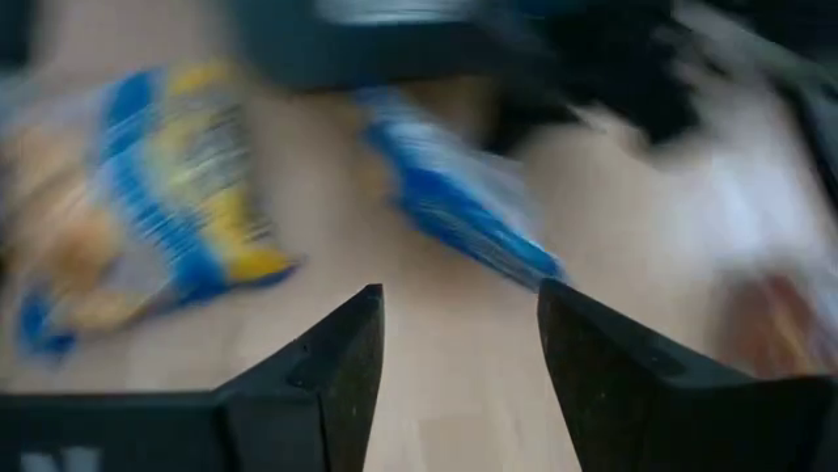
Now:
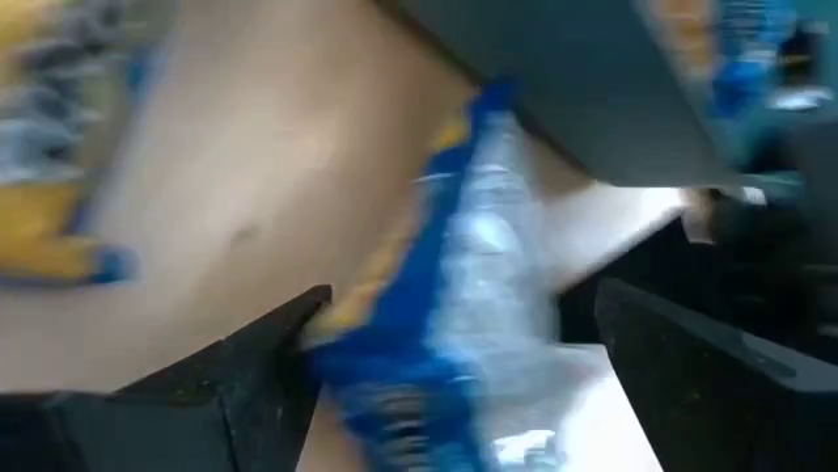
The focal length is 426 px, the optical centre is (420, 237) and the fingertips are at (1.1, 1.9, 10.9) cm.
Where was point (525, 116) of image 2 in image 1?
[389, 80]
